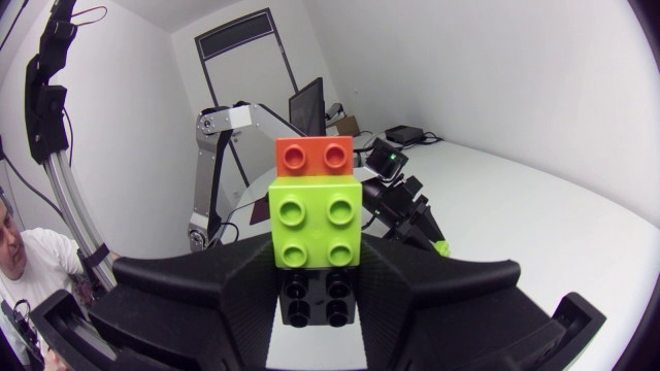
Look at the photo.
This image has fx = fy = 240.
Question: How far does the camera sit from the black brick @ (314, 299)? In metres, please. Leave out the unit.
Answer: 0.088

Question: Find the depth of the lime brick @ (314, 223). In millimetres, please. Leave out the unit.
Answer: 85

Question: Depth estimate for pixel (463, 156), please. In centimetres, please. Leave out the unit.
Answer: 74.0

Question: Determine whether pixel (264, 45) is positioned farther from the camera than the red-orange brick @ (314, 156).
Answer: Yes.

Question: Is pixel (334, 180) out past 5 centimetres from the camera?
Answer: Yes.

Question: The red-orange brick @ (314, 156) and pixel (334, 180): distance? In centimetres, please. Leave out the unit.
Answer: 1.5

